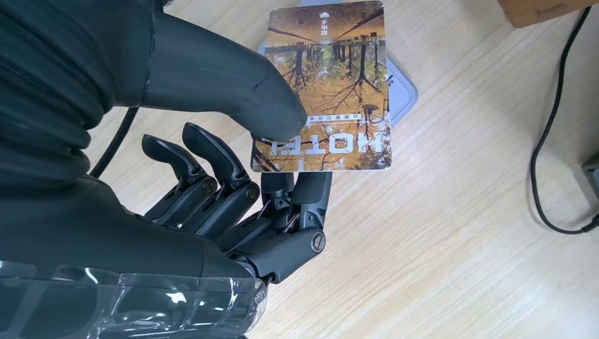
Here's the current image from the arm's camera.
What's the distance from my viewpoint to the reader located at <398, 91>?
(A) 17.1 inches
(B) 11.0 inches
(B)
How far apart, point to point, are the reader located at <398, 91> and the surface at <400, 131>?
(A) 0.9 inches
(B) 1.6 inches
(B)
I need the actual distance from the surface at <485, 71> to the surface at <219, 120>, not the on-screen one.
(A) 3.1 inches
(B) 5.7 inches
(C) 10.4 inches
(C)
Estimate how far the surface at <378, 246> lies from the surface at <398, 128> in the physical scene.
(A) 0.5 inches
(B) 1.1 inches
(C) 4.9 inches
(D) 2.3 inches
(C)
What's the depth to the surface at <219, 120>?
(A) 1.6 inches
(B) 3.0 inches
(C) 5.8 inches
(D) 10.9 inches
(D)
